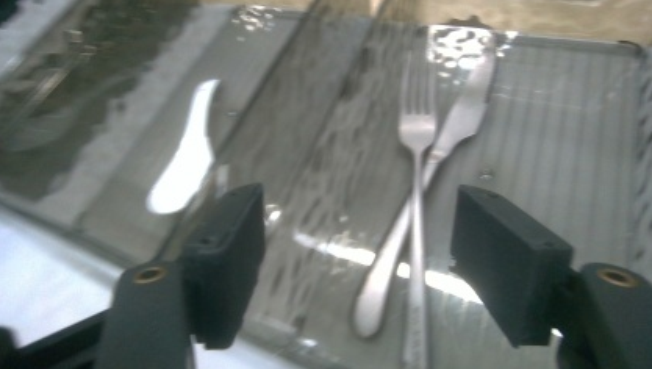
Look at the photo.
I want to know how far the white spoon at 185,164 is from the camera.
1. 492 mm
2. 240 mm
2

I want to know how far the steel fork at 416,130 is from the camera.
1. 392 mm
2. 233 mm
2

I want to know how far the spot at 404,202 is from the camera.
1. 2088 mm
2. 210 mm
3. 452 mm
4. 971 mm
2

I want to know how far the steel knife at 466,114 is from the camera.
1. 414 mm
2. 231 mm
2

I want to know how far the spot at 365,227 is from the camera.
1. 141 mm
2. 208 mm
2

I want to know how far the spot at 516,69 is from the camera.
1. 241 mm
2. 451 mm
1

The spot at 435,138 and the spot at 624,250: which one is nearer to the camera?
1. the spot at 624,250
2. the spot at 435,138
1

